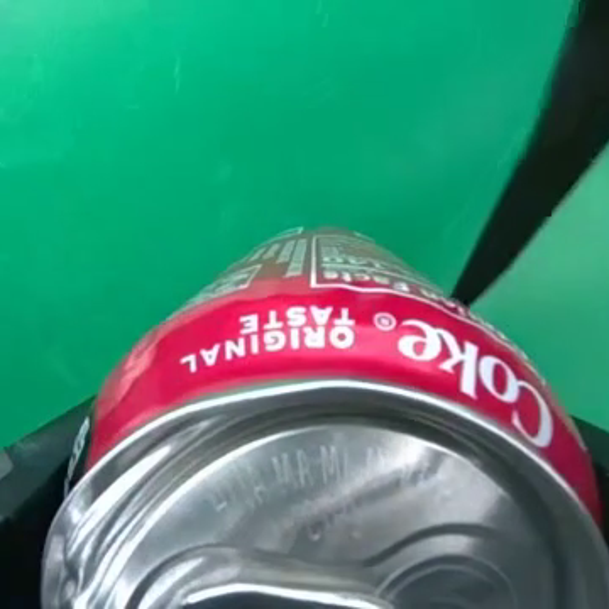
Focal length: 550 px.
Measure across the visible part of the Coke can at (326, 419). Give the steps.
True size ≈ 6.2 cm
Opposite edges: (87, 419), (569, 419)
Size in the image = 569 - 87 = 482 px
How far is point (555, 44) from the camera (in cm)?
24.8
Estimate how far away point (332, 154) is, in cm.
23.2
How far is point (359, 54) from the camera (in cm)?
23.9
